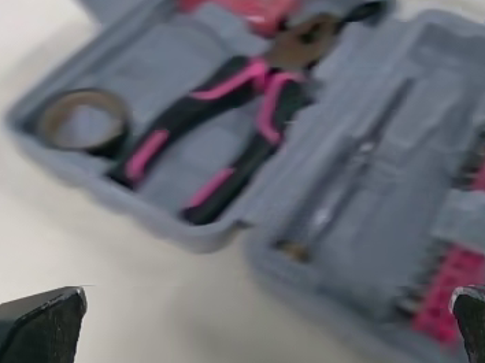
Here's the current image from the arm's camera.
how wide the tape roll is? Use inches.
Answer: 1.8 inches
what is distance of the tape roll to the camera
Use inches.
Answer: 10.1 inches
